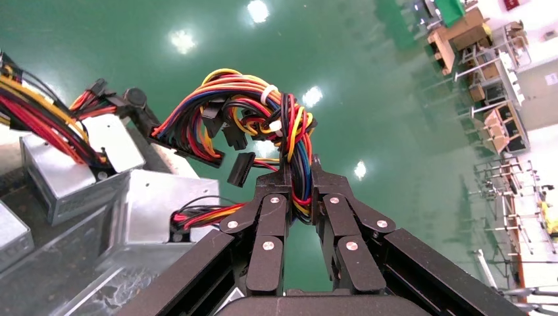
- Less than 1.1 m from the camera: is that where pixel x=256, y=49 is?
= no
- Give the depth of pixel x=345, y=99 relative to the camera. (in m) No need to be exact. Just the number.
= 2.0
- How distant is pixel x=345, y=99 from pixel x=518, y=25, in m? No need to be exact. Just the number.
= 2.2
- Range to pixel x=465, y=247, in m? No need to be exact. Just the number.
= 2.5
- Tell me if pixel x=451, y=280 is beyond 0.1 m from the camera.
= no
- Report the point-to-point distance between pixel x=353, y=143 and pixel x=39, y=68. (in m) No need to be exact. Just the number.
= 1.6
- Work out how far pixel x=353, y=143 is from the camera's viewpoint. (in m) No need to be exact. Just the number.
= 1.9
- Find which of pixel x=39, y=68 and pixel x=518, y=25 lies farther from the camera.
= pixel x=518, y=25
